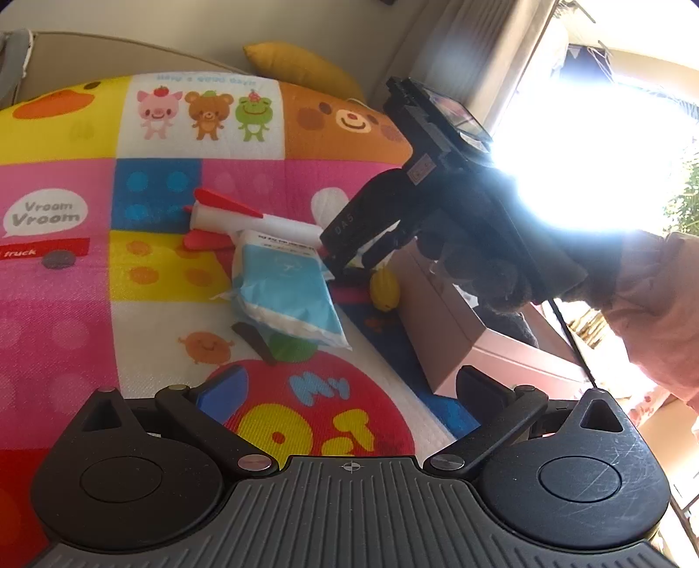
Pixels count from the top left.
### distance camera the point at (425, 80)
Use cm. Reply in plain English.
The point at (425, 80) has a depth from the camera of 78.5 cm.

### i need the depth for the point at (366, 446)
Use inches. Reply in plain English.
From the viewpoint of this photo, the point at (366, 446) is 6.7 in away.

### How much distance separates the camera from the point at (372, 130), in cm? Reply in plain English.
The estimated depth of the point at (372, 130) from the camera is 40.3 cm.

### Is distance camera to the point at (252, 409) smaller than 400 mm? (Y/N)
Y.

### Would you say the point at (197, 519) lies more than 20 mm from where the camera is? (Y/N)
Y.

